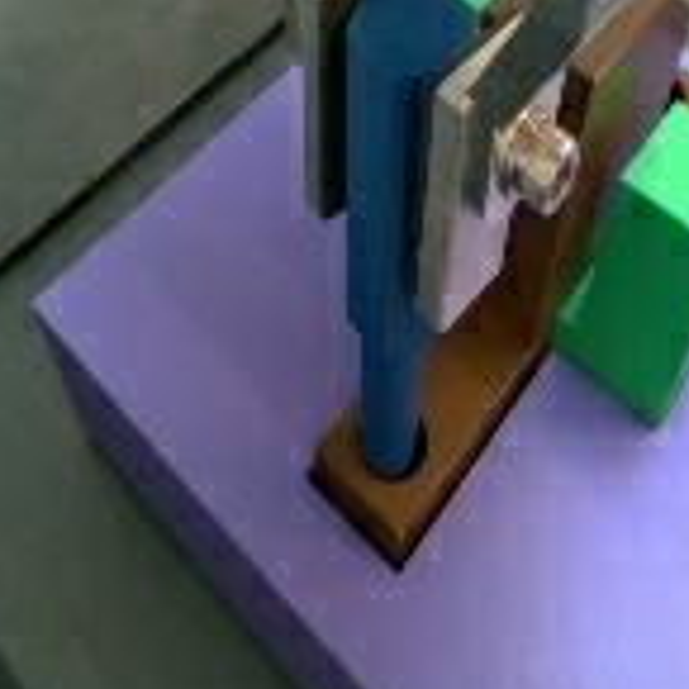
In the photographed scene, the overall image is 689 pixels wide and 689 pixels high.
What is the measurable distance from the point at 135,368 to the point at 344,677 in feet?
0.306

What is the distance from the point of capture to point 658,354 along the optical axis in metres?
0.198

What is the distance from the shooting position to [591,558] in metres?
0.194

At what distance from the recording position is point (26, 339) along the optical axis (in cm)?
30.0

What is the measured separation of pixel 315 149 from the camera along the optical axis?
0.144m

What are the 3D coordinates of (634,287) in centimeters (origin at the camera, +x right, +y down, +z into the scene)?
(7.6, -1.1, 19.4)

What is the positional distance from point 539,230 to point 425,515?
2.49 inches

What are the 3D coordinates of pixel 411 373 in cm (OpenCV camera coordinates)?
(1.5, 0.5, 17.2)

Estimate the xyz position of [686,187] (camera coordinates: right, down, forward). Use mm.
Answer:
(83, -29, 181)

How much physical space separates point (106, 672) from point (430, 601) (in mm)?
112

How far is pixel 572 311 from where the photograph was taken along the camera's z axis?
21.9 centimetres

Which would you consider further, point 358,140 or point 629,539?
point 629,539

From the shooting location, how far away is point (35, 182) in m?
0.319

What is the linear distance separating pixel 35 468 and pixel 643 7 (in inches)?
8.93

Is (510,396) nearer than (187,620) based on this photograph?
Yes

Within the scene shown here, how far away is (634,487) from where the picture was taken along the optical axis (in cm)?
20.3

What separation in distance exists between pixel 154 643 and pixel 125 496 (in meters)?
0.044

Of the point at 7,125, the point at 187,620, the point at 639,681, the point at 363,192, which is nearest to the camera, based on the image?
the point at 363,192

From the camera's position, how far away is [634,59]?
0.175 meters

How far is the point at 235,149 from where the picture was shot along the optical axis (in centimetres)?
26.9

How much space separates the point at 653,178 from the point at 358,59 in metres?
0.093

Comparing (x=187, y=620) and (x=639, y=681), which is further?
(x=187, y=620)

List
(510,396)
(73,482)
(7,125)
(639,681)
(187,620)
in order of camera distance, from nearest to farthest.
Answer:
(639,681) → (510,396) → (187,620) → (73,482) → (7,125)
